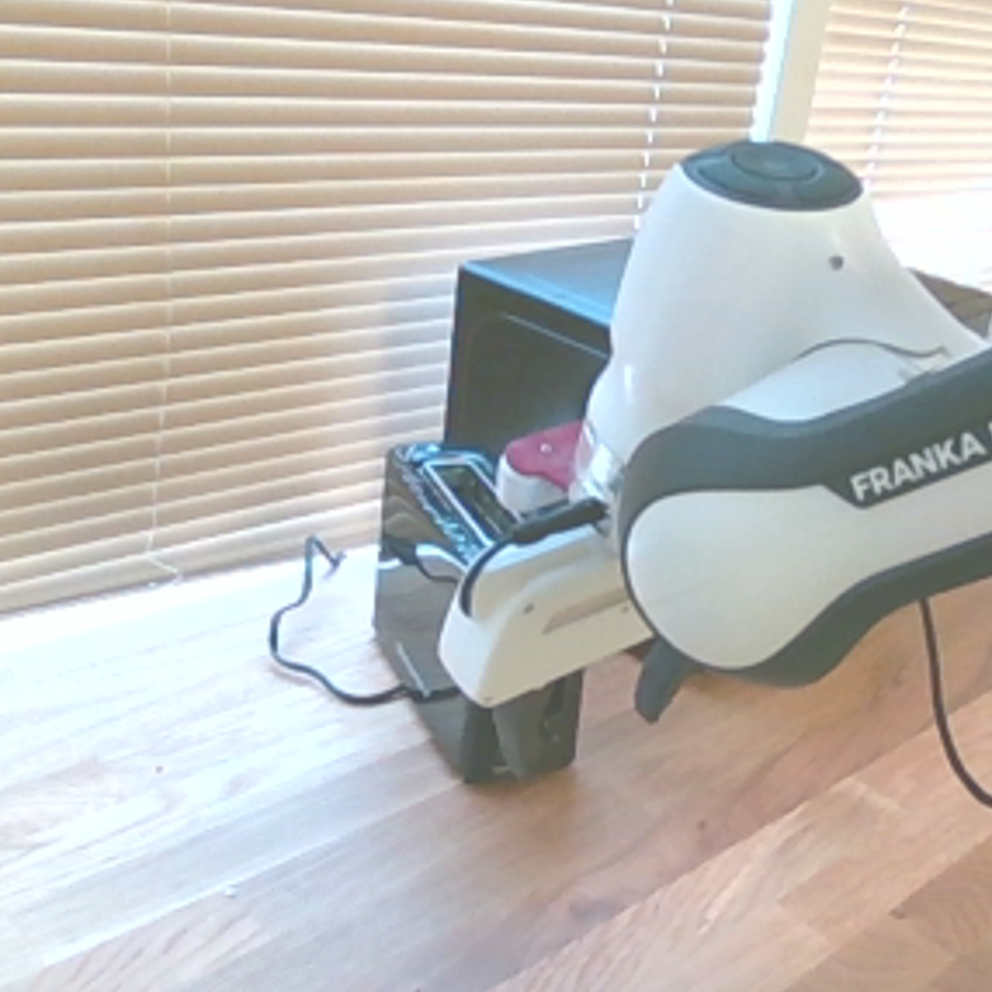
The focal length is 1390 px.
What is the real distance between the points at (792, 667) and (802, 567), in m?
0.041
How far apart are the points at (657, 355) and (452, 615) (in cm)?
15.6
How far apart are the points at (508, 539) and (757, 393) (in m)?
0.141
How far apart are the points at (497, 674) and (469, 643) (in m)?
0.020
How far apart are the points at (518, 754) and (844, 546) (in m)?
0.323
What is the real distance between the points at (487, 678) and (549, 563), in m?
0.060
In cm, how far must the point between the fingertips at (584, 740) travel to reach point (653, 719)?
4.1
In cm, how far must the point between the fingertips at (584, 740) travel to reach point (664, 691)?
5.0
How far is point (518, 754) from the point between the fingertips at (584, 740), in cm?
5.7
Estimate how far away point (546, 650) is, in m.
0.623
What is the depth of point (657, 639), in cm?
74.1
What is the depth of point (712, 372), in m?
0.532
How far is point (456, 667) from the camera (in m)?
0.616
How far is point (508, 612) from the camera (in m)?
0.584
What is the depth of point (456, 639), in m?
0.611
